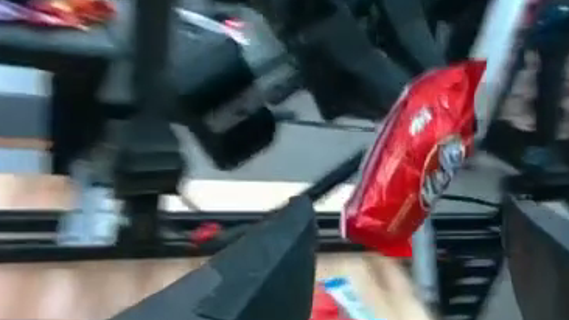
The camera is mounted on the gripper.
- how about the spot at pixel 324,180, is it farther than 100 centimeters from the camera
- No
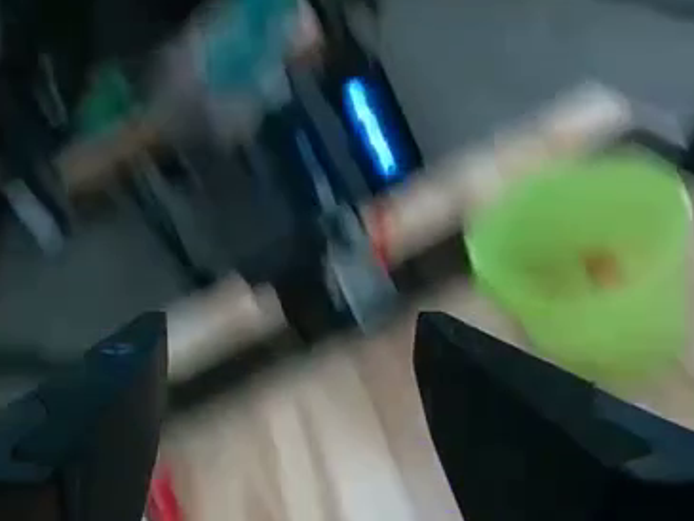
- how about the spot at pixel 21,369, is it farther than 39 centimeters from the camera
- Yes
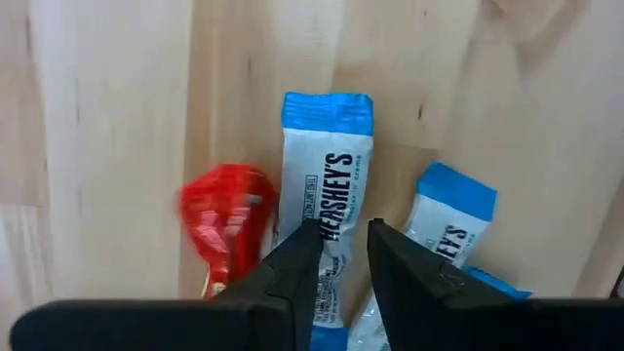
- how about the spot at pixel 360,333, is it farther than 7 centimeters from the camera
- Yes
